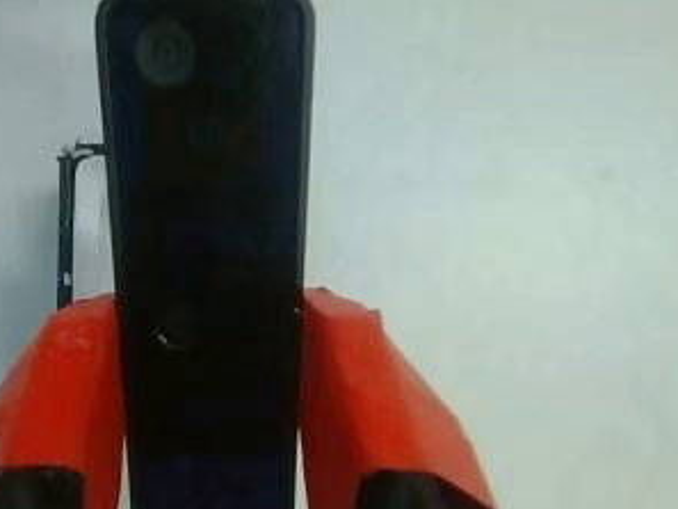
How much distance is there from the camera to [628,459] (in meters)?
0.18

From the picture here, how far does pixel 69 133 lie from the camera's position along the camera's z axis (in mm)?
171

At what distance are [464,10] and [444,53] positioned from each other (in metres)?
0.01

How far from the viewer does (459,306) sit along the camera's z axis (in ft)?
0.59

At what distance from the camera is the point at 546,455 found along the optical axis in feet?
0.57

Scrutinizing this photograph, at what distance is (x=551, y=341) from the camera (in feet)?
0.60

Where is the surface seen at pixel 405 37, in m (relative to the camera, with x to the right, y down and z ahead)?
(0.016, -0.055, 0.193)

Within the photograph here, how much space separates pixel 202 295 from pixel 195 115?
0.03 m

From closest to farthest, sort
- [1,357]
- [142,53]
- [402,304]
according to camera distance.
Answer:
[142,53]
[1,357]
[402,304]

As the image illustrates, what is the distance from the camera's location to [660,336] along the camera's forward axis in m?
0.19

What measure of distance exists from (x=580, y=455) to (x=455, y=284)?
0.05m

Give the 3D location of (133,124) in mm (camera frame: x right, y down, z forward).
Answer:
(-30, -19, 100)

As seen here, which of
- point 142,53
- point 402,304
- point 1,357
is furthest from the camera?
point 402,304

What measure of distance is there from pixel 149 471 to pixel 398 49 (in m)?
0.13

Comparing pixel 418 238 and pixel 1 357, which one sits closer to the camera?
pixel 1 357

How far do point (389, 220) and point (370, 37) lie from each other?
48 mm

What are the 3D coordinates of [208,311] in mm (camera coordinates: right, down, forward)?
(-21, 9, 108)

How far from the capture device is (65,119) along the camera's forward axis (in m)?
0.17

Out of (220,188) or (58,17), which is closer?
(220,188)

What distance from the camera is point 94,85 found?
17.5 centimetres

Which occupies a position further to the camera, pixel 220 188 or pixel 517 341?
pixel 517 341

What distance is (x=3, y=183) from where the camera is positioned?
16.4 cm
